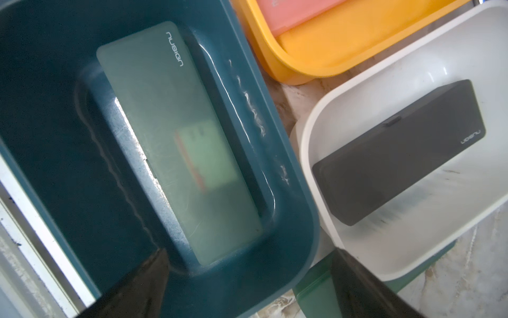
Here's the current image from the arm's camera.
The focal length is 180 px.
Input: Where does the teal tub at x=275, y=275 sit laterally compared with the fingertips? Roughly is fine. Answer in a sentence.
Output: The arm's lateral step to align the jaws with the teal tub at x=275, y=275 is 0.02 meters right.
Input: Estimate how much forward motion is left before the fingertips draw even with the green case at x=178, y=137. Roughly is fine. Answer in a sentence.
Output: The approach-axis offset between the TCP and the green case at x=178, y=137 is 0.08 meters.
Input: Checking alignment with the black case at x=398, y=151: does the arm go left or right? Answer in a sentence.
Output: In the photo, the black case at x=398, y=151 is found to the right of the gripper.
